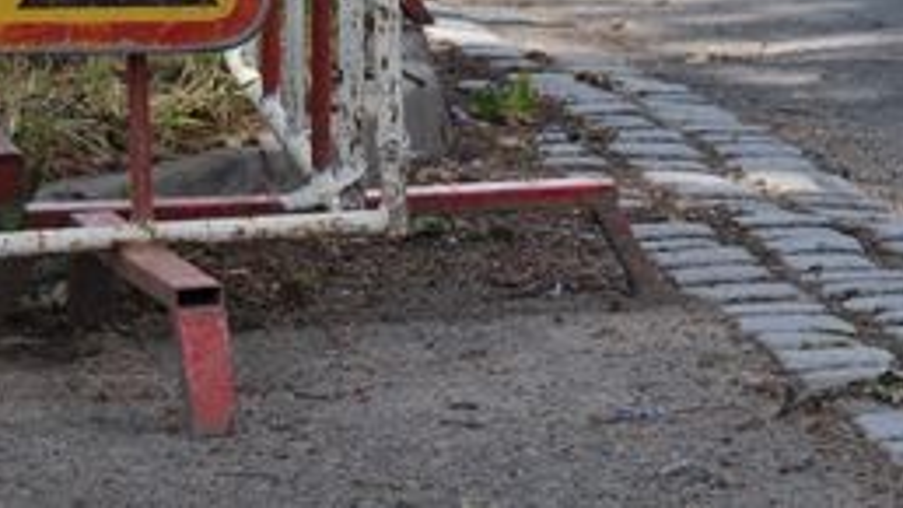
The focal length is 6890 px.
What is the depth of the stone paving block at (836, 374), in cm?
942.3
